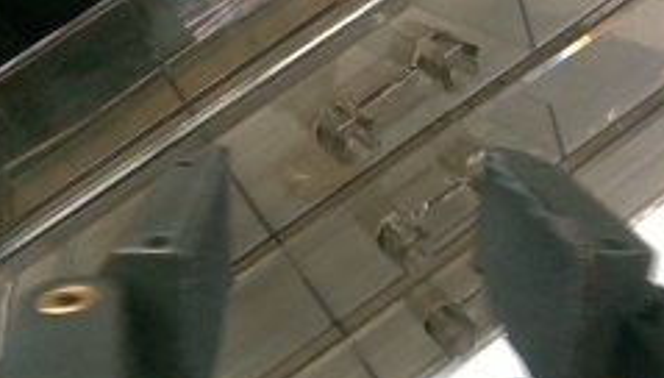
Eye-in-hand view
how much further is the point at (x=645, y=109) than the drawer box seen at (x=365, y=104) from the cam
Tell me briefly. 0.035 metres.
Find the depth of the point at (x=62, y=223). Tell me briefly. Close to 0.110 metres.
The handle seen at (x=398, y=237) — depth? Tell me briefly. I'd say 0.144 metres.
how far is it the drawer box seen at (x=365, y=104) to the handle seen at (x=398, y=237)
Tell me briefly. Approximately 0.036 metres.
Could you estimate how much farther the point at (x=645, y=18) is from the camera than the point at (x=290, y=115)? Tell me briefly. Just about 0.027 metres.
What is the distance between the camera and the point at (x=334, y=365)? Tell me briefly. 0.155 metres or so.
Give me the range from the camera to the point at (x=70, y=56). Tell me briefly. Depth: 0.208 metres.
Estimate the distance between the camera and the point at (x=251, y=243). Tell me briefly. 0.128 metres, roughly.
